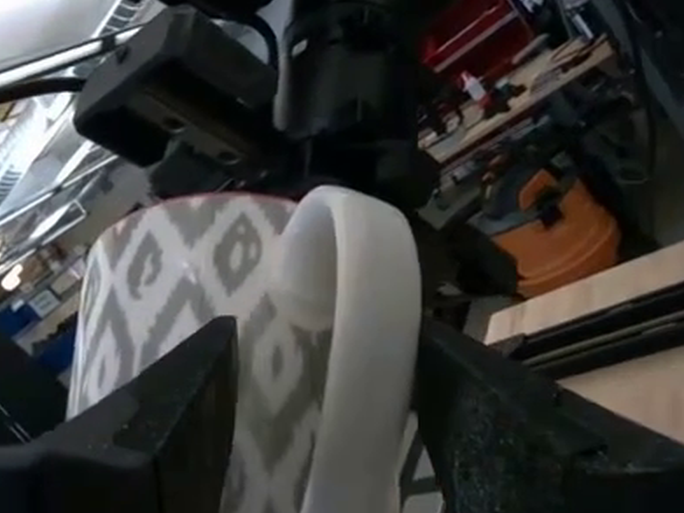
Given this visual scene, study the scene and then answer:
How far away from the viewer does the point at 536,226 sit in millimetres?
2305

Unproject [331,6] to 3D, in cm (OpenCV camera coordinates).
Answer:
(-0.4, -9.4, 21.1)

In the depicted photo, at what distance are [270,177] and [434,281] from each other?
66 millimetres

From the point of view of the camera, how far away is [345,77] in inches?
7.66

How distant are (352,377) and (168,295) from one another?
0.042 meters

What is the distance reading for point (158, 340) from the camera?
108 millimetres

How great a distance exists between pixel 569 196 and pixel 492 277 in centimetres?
224.1

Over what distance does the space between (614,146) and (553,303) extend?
88.20 inches

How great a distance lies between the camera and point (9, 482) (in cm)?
3.2

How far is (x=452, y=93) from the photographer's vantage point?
3297 mm

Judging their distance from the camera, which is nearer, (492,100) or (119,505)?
(119,505)

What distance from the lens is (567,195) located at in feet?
7.565

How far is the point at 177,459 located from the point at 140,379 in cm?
1.6

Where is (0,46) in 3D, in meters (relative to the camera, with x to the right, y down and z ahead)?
(-2.566, -1.583, 3.961)

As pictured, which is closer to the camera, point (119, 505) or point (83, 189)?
point (119, 505)

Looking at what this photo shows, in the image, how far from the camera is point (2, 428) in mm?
4066

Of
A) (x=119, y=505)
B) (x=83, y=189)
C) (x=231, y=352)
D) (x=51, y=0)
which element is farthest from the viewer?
(x=83, y=189)

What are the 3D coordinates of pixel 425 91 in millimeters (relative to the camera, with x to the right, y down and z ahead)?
(32, -63, 220)

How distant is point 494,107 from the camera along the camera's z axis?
9.813 ft

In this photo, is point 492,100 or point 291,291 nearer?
point 291,291

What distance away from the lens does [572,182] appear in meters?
2.357

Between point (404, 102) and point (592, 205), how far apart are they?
2.317 metres

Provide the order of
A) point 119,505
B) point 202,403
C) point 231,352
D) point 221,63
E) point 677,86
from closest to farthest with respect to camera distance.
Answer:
1. point 119,505
2. point 202,403
3. point 231,352
4. point 221,63
5. point 677,86
